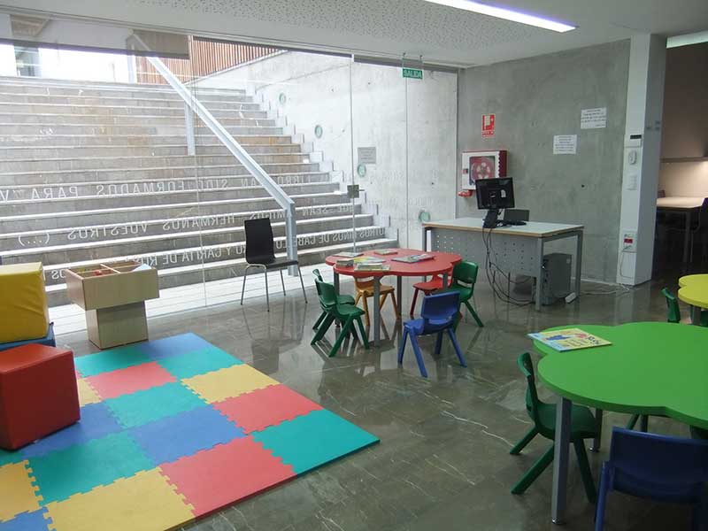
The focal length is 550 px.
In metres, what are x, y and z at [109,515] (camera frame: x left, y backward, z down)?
(1.24, -2.77, 1.26)

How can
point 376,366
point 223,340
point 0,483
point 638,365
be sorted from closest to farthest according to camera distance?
point 638,365 → point 0,483 → point 376,366 → point 223,340

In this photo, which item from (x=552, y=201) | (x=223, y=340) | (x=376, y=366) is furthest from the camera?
(x=552, y=201)

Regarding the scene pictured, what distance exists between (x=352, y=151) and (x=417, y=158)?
1.25 metres

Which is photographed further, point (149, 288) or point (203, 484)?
point (149, 288)

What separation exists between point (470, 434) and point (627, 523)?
42.2 inches

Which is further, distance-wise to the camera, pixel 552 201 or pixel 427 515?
pixel 552 201

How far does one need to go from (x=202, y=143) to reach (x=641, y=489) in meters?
6.20

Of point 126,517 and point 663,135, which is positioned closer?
point 126,517

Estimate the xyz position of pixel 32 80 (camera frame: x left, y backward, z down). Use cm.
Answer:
(341, -582, -197)

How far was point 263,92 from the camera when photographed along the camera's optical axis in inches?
296

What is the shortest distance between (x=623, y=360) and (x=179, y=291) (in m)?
5.72

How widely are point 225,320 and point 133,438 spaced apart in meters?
2.75

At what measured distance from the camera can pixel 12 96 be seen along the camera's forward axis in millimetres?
5789

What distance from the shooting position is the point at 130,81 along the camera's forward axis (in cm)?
636

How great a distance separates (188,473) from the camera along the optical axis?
313 cm

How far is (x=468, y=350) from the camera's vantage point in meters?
5.03

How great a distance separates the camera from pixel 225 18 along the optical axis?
17.9ft

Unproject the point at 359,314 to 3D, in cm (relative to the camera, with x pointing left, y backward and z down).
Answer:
(-5, -507, 45)

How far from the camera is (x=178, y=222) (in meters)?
7.04

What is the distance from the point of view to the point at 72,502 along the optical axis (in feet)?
9.46

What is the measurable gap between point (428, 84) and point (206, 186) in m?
4.22

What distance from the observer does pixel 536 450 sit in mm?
3305
